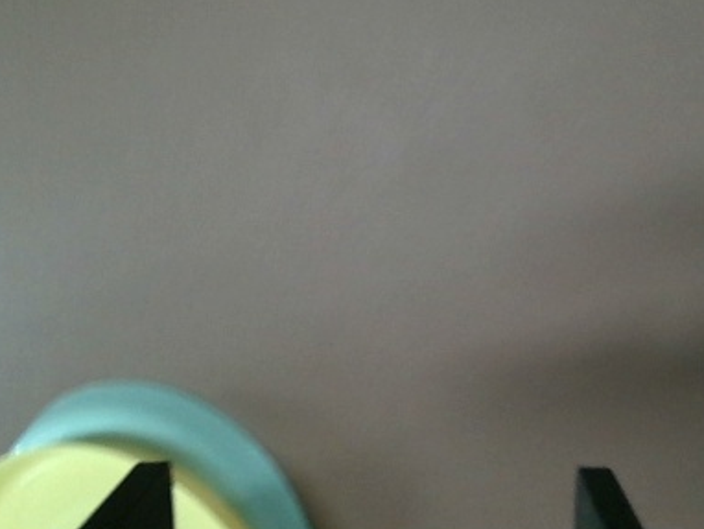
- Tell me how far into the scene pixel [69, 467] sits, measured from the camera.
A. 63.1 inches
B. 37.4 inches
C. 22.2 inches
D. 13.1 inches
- D
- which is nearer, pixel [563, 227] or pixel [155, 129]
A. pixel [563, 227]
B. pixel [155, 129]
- A
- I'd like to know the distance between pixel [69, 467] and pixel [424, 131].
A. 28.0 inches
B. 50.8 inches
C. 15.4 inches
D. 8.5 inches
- D
